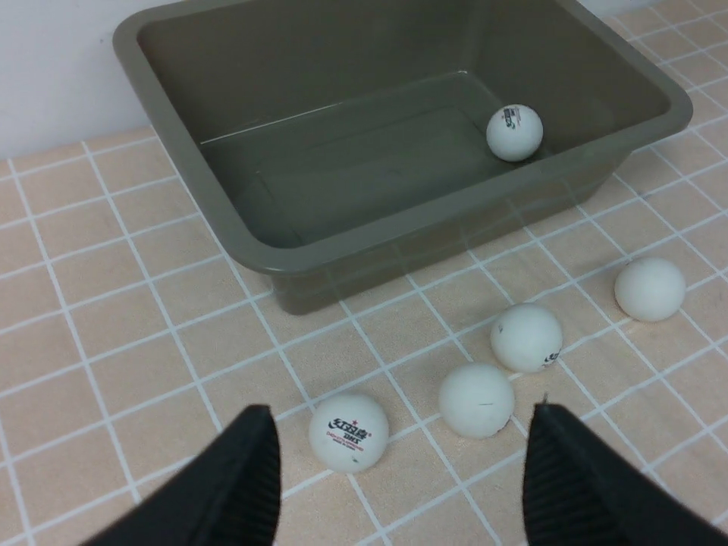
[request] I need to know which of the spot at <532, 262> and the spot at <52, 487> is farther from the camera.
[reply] The spot at <532, 262>.
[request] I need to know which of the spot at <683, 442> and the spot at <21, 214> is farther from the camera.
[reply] The spot at <21, 214>.
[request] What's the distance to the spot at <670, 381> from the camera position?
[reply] About 39.4 centimeters.
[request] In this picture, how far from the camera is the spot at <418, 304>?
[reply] About 41.6 centimeters.
